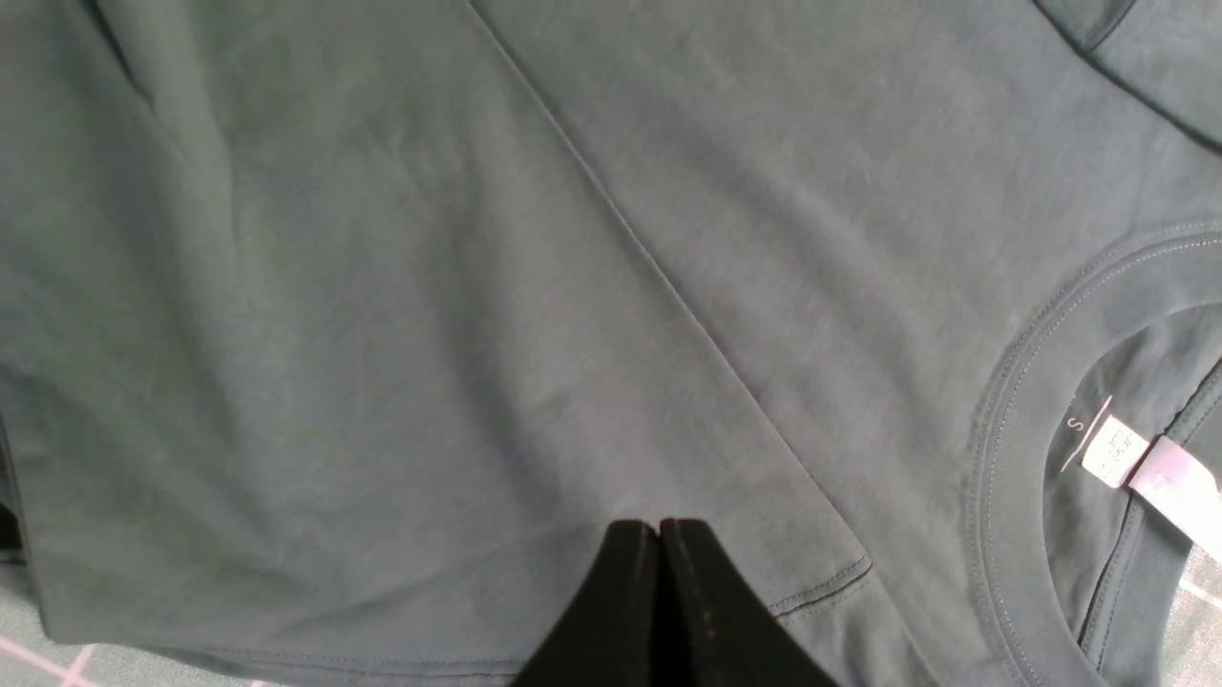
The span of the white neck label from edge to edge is 18 millimetres.
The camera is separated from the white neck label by 295 millimetres.
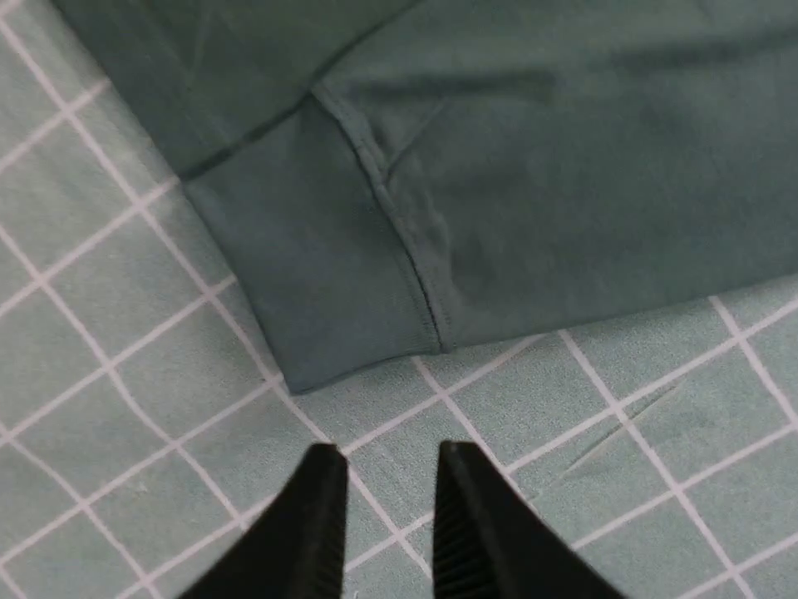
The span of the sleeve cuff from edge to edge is 53 millimetres.
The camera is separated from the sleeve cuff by 248 millimetres.
